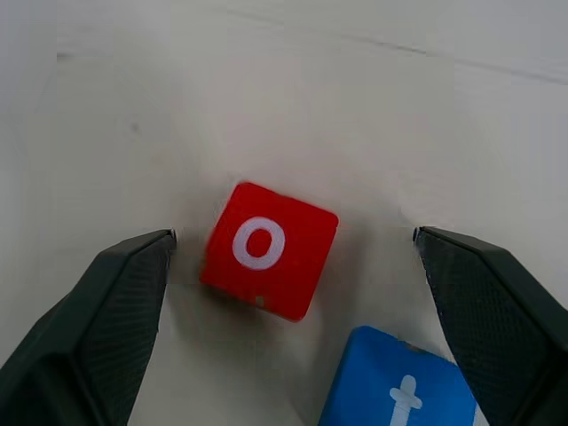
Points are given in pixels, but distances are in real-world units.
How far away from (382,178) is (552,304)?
6.5cm

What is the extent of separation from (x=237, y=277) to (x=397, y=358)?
0.05 m

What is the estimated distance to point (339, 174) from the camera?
4.66 inches

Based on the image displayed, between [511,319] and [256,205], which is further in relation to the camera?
[256,205]

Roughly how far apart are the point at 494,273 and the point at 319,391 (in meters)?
0.06

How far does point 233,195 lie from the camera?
106 mm

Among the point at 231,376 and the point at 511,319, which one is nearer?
the point at 511,319

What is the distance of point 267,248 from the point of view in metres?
0.10

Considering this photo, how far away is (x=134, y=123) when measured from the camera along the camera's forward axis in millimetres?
124

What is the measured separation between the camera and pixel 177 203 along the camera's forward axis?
11.9 centimetres

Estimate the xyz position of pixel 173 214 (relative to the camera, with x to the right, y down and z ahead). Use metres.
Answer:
(-0.036, 0.001, 0.119)

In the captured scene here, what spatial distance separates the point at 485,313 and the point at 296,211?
0.179 feet

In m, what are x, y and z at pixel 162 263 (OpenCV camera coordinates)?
(-0.029, 0.013, 0.089)

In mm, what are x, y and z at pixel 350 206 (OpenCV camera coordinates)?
(24, -2, 117)

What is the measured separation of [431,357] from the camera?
9.4 centimetres

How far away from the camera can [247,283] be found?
0.10m

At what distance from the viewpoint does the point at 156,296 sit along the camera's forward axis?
3.35 inches

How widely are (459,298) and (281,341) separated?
5.2 centimetres

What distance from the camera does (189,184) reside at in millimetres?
121

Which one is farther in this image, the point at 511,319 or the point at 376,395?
the point at 376,395
